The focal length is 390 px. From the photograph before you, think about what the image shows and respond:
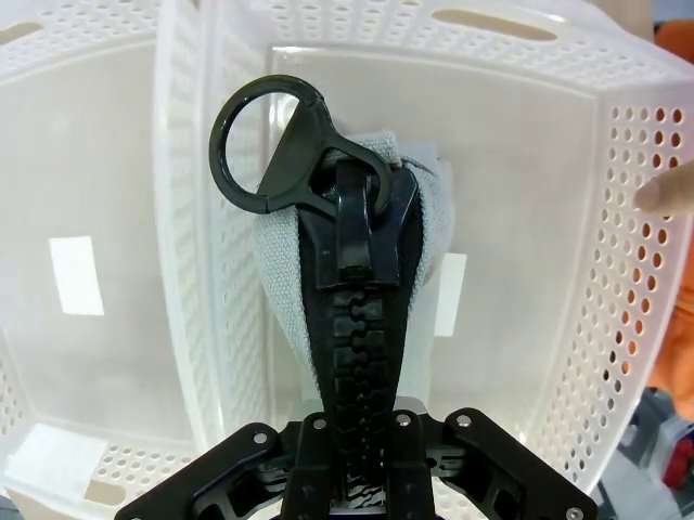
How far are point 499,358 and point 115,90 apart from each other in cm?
27.2

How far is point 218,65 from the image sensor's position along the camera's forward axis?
0.114m

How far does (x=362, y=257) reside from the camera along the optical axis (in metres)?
0.094

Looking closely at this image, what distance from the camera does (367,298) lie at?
0.097m

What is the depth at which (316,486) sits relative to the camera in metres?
0.079

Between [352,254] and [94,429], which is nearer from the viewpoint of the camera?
[352,254]

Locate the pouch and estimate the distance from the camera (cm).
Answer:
(347, 293), 9.6 cm

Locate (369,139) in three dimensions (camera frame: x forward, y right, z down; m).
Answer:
(0.105, 0.006, -0.035)

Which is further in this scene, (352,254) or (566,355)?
(566,355)

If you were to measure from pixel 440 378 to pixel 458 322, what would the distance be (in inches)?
1.54

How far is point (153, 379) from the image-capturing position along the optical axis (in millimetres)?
224

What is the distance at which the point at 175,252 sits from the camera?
127mm

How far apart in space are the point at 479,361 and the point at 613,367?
0.083 meters

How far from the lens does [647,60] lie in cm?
11.7

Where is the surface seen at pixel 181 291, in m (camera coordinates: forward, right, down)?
(0.131, -0.059, 0.009)

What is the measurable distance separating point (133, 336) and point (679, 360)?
1.220ft

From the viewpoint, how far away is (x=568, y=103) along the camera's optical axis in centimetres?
18.3

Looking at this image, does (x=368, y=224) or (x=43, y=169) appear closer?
(x=368, y=224)
